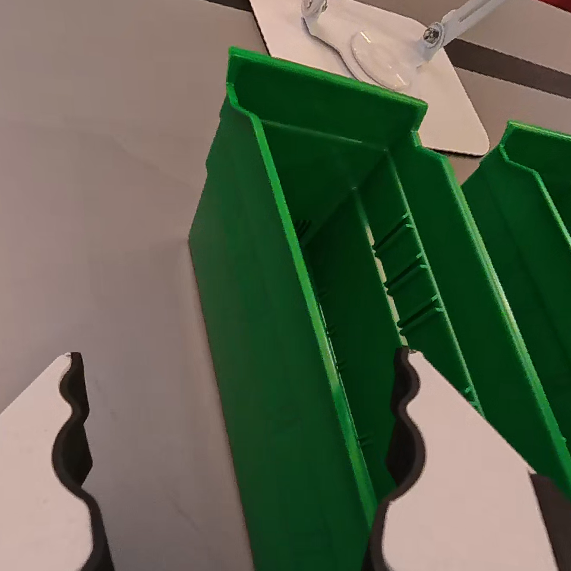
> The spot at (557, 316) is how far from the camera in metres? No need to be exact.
0.27
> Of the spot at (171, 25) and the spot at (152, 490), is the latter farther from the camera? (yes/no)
No
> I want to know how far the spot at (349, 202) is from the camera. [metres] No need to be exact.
0.30
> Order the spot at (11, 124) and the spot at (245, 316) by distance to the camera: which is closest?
spot at (245, 316)
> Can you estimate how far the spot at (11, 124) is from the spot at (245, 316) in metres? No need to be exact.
0.18
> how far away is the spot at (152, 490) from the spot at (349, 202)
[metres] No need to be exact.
0.19
